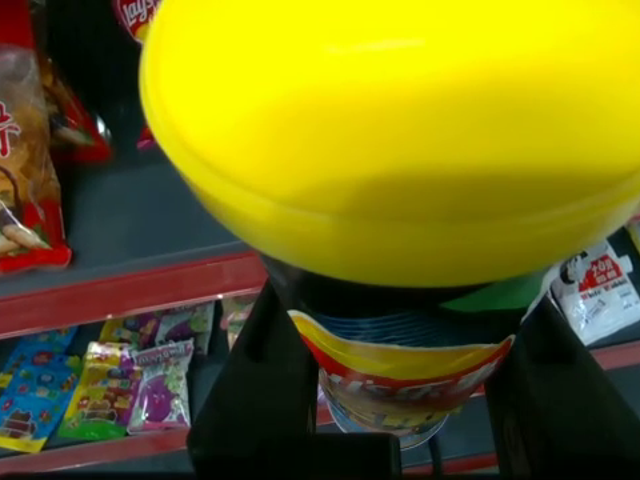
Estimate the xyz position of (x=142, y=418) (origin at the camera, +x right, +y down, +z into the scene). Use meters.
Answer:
(-0.283, 0.286, 0.721)

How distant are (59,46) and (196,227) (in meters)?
0.309

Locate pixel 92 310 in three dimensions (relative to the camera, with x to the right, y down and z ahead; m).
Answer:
(-0.201, 0.063, 0.407)

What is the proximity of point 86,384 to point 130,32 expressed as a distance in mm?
595

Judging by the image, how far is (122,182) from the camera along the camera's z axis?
0.478m

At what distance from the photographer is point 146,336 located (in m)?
0.819

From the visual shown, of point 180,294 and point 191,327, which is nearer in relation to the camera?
point 180,294

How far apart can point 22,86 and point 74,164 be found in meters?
0.093

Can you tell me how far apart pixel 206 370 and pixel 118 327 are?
204mm

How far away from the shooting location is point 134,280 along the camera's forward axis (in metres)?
0.390

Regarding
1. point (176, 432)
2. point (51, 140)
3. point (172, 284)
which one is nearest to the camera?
point (172, 284)

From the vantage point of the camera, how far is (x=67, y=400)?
76.4cm

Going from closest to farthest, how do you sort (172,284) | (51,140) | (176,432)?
(172,284) → (51,140) → (176,432)

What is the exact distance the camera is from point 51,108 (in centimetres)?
48.7

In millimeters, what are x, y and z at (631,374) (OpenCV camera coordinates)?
(759, 327, 982)

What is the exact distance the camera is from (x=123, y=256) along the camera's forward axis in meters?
0.402

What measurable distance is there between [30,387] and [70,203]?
0.490 m

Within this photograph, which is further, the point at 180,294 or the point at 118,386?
the point at 118,386

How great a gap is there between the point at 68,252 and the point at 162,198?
0.308 ft

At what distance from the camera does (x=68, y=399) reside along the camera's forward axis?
765 millimetres

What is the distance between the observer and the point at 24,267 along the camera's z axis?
410 millimetres

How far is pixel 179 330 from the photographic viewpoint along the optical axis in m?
0.817

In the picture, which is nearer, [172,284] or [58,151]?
[172,284]
